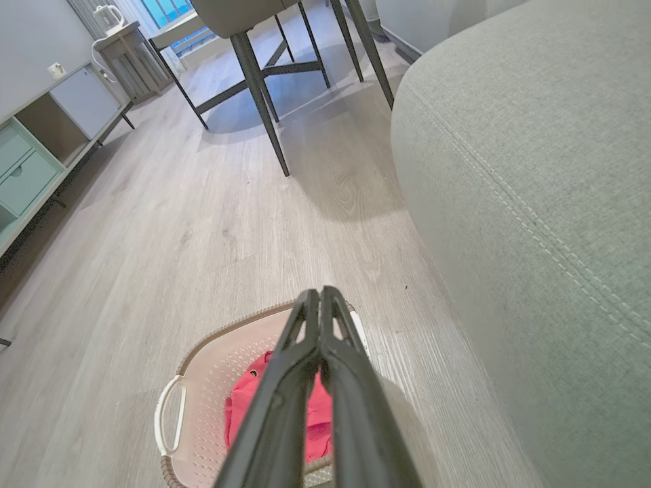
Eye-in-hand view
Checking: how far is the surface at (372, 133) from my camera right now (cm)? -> 106.3 cm.
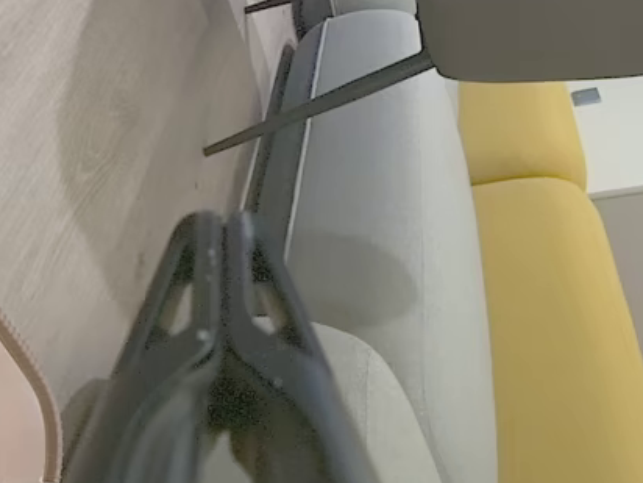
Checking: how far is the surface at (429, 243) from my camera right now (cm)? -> 124.3 cm.
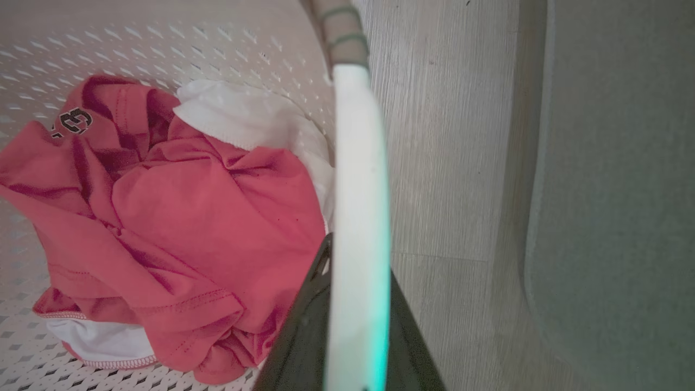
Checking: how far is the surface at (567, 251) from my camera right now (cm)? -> 18.2 cm.
